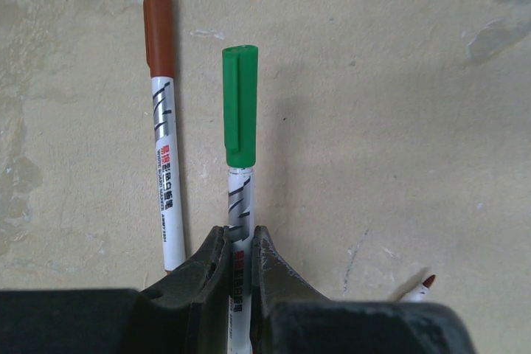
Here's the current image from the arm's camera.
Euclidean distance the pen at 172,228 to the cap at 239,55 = 8.9 cm
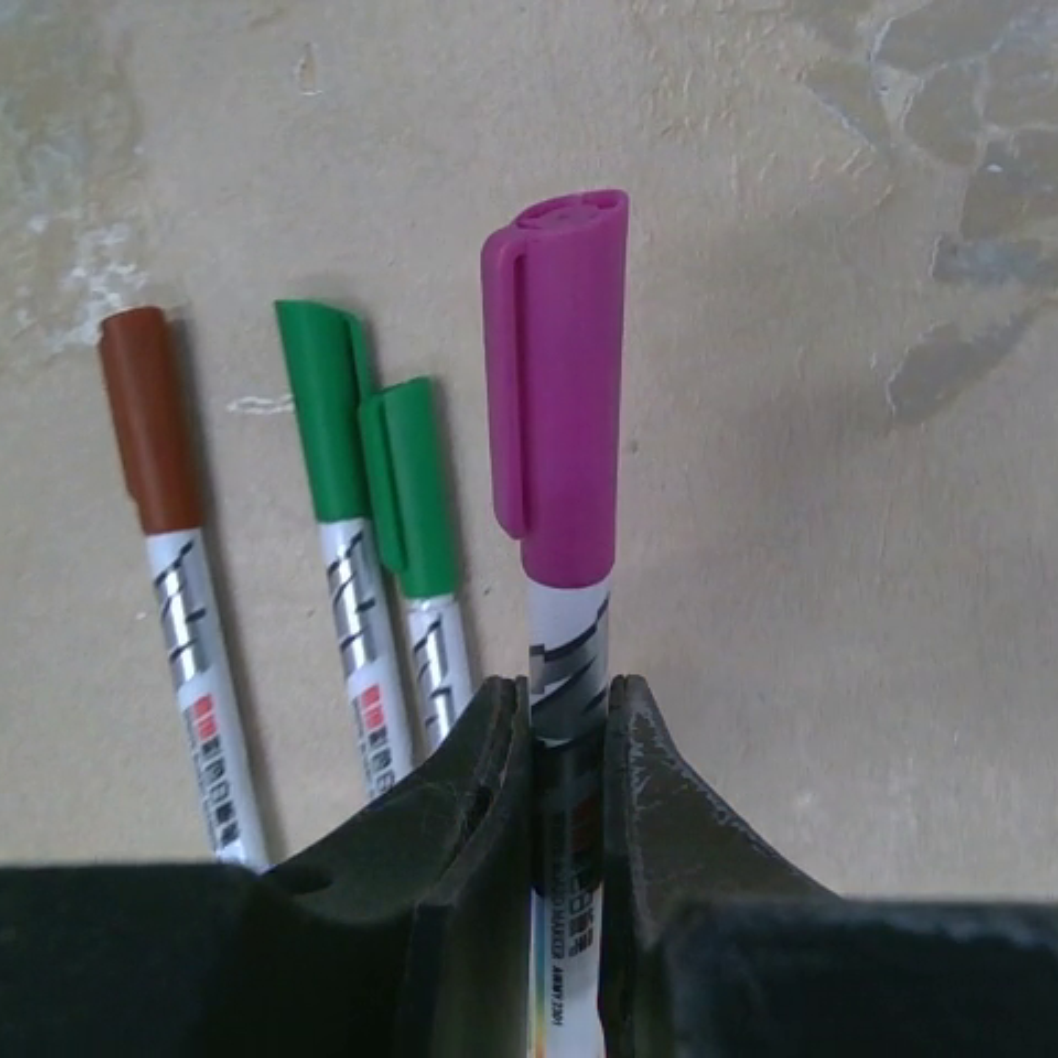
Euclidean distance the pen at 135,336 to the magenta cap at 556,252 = 11.9 cm
